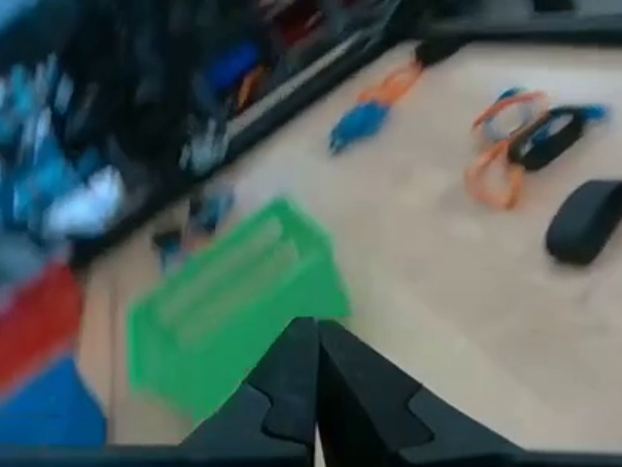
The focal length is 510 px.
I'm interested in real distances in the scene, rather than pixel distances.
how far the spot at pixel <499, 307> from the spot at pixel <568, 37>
Looks like 0.302 m.
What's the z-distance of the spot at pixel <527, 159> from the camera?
About 0.356 m from the camera.
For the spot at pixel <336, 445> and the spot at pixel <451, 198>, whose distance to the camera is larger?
That would be the spot at pixel <451, 198>.
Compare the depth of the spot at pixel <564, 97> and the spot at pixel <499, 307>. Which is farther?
The spot at pixel <564, 97> is deeper.
